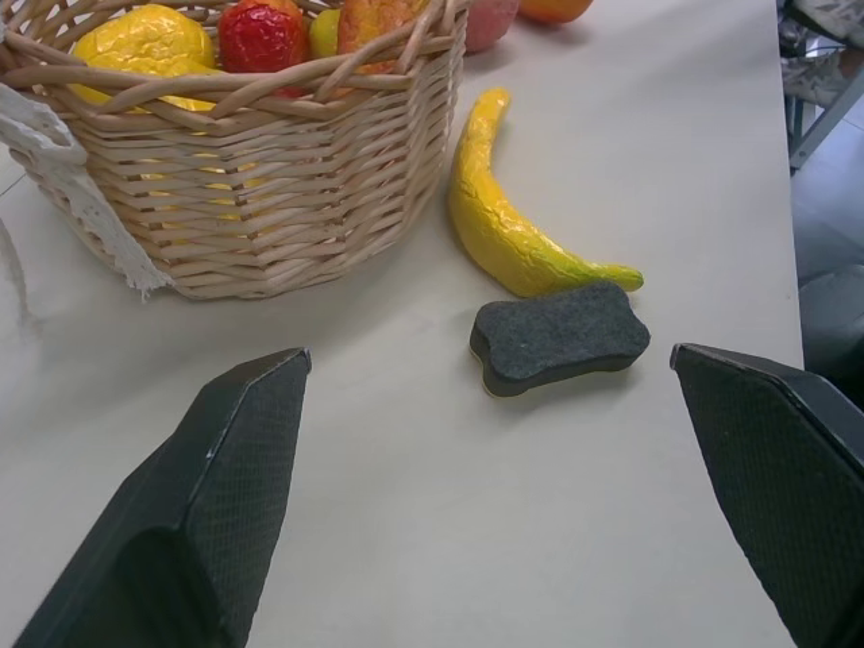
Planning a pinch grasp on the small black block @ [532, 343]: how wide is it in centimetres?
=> 3 centimeters
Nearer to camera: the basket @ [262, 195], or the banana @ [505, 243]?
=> The basket
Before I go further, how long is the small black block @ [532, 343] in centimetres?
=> 7 centimeters
